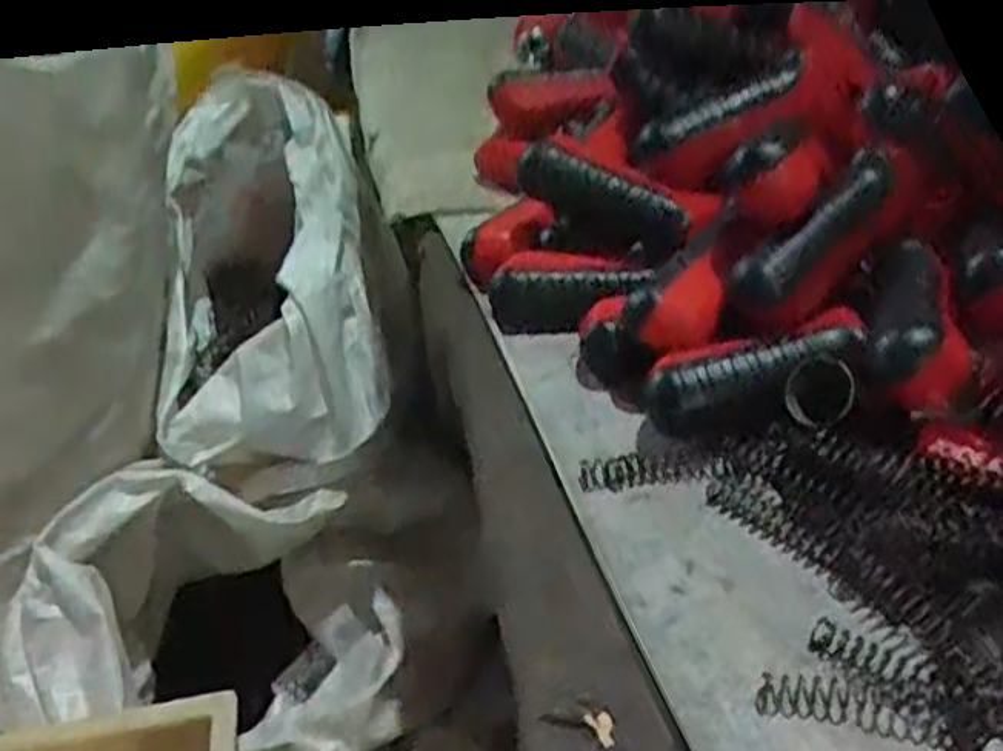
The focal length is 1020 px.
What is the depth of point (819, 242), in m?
0.48
